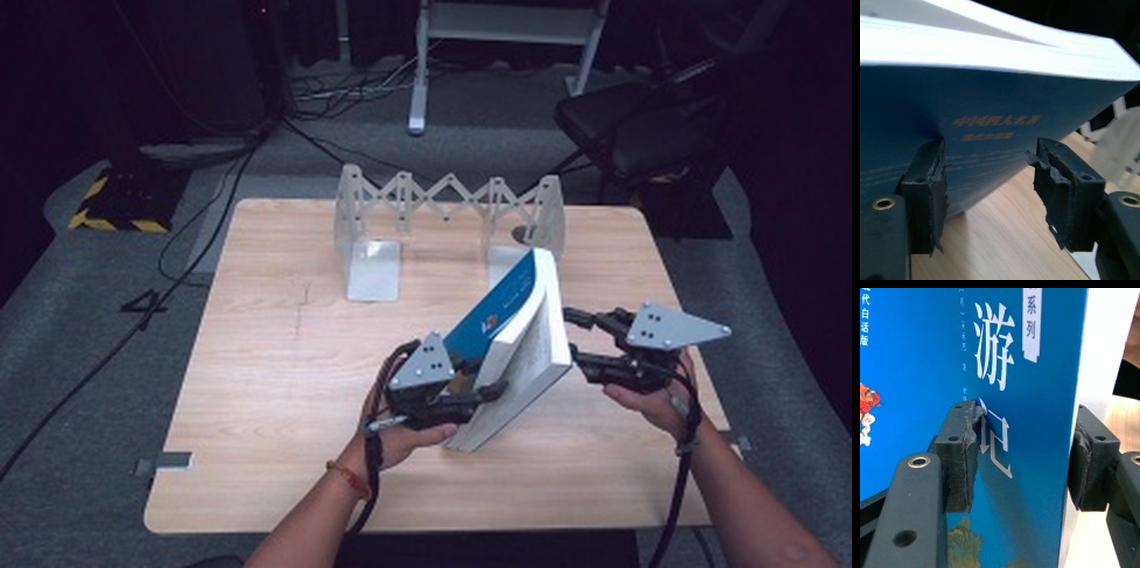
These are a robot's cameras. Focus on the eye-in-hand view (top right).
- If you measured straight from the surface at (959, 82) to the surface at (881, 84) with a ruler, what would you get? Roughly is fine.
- As the crow flies, the surface at (959, 82) to the surface at (881, 84) is 3 centimeters.
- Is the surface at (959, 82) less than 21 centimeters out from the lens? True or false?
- True.
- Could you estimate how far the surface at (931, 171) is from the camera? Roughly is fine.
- From where the picture was taken, the surface at (931, 171) is about 7 centimeters away.
